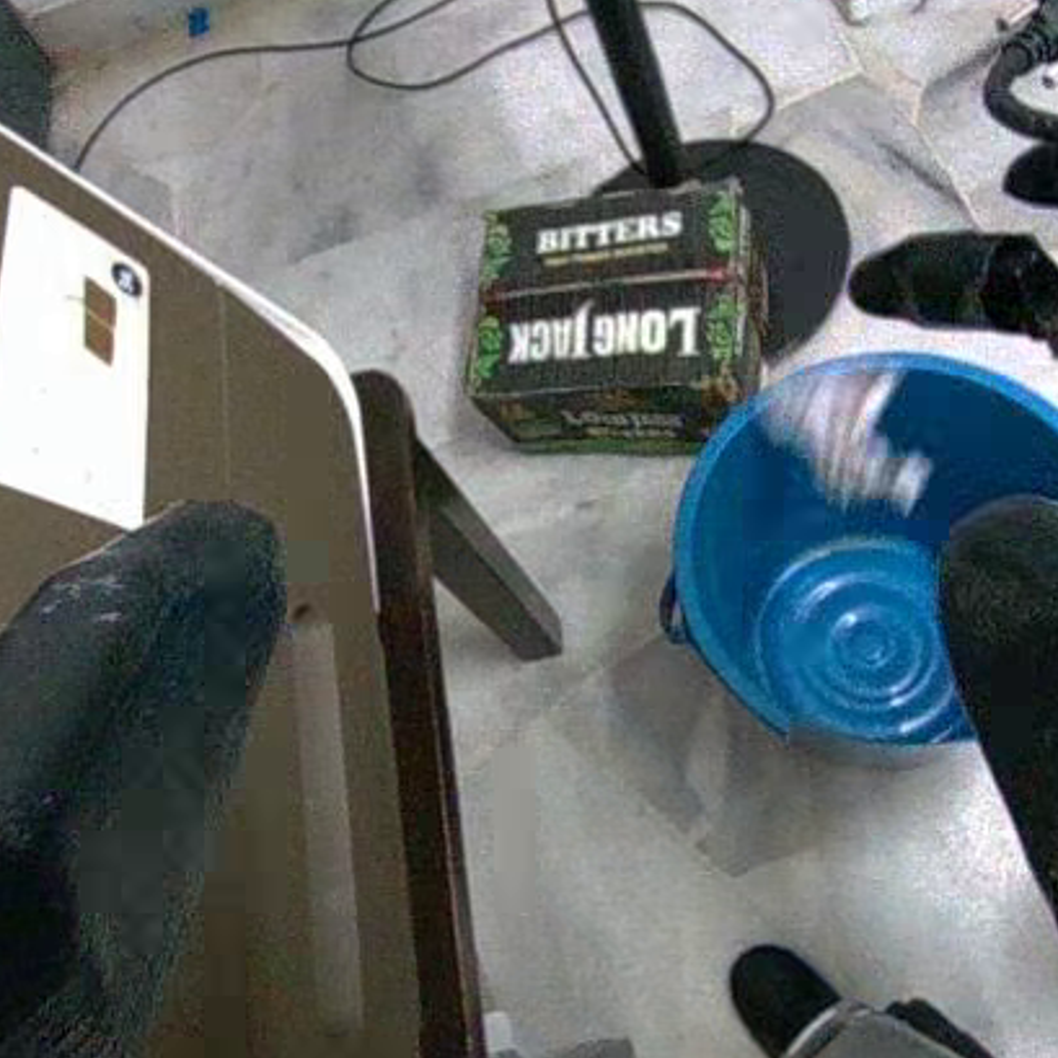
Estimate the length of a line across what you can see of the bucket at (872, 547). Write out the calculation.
Actual span ~ 26.4 cm
Endpoints: (747, 705), (1008, 377)
Span in pixels = sqrt((1008 - 747)**2 + (705 - 377)**2) = 419 px
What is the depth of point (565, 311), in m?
0.87
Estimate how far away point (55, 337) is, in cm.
28.5
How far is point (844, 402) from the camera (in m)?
0.72
